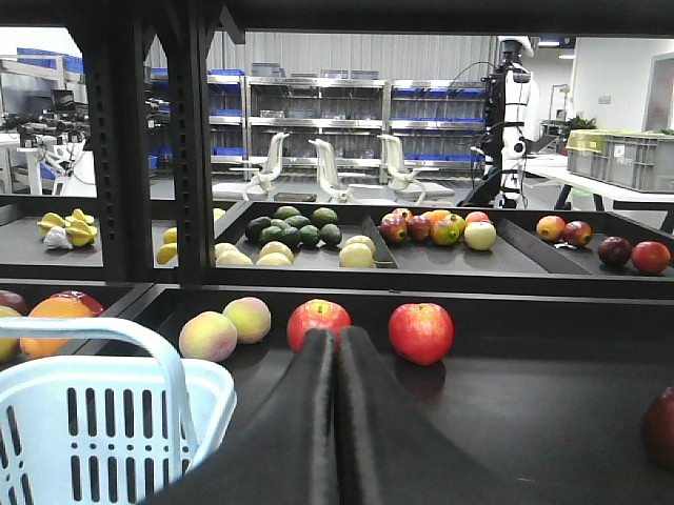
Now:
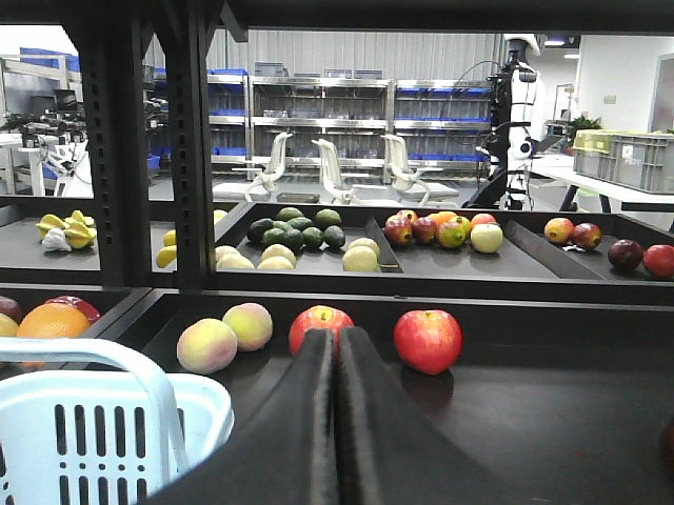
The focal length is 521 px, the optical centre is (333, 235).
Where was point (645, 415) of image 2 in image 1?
[628, 402]
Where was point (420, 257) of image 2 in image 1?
[415, 254]
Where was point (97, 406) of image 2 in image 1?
[107, 389]
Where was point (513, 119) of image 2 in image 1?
[507, 119]
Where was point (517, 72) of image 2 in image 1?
[511, 72]
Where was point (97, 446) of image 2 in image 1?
[107, 427]
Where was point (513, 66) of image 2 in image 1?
[507, 67]
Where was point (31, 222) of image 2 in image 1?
[31, 221]
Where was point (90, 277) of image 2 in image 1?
[92, 273]
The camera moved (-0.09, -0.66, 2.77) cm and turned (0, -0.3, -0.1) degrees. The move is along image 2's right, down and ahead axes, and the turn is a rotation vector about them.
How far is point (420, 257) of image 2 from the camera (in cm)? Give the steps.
Match in image 1: (415, 254)
Lens distortion: small
With the camera's turn undone = (415, 254) rotated by (0, 0.3, 0.1) degrees = (418, 254)
Parallax in y = 254 - 257 = -3 px, too small to triangulate
Estimated depth: about 135.2 cm
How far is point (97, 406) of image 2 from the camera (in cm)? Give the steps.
Match in image 1: (107, 389)
Lens distortion: small
With the camera's turn undone = (107, 389) rotated by (0, 0.3, 0.1) degrees = (110, 388)
Parallax in y = 388 - 406 = -18 px
Pixels from centre = 388 - 235 = 153 px
Depth = (focal length * move down - pixels from centre * move ahead) / parallax = (521 * (-0.66) - 153 * 2.77) / (-18) = (-343.86 - 423.81) / (-18) = -767.67 / (-18) = 42.6 cm
